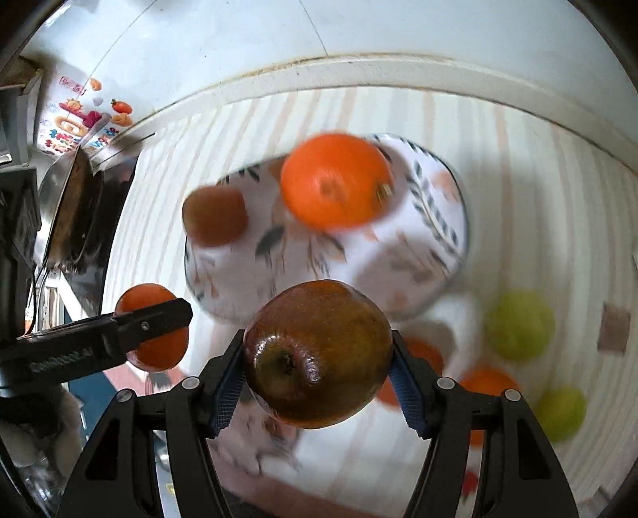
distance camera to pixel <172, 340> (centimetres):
12.6
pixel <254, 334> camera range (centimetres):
9.1
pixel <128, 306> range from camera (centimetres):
11.6
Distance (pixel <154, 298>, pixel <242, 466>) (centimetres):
24.9
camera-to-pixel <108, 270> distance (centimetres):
39.2
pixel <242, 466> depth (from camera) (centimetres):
22.5
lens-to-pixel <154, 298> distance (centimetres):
12.8
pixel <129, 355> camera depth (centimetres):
11.3
